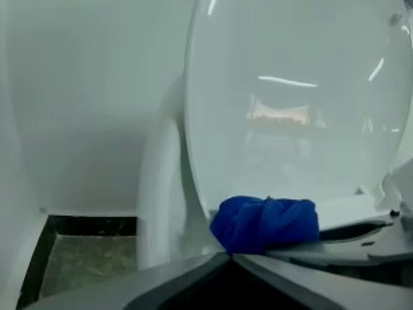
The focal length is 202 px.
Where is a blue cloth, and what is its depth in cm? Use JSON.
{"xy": [264, 220], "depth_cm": 14.5}
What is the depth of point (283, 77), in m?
0.206
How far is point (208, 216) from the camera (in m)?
0.198
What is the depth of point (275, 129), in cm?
22.0
